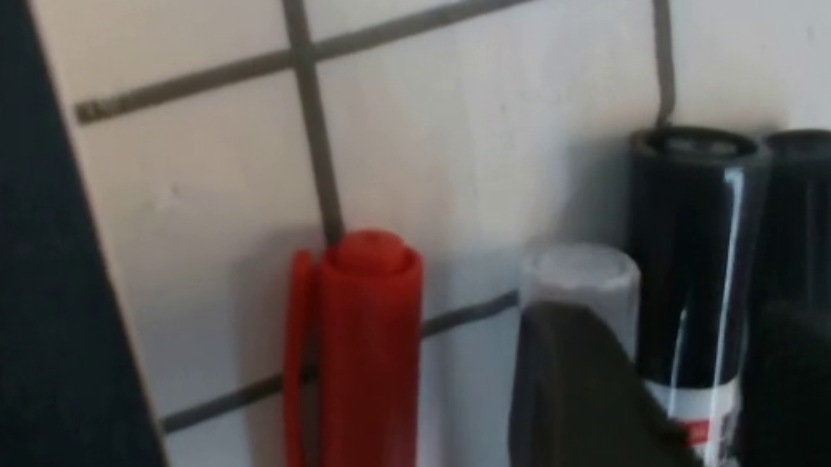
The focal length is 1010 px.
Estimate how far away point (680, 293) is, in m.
0.129
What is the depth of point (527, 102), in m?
0.136
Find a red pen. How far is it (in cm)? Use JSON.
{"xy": [359, 298], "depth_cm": 11.7}
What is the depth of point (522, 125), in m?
0.137
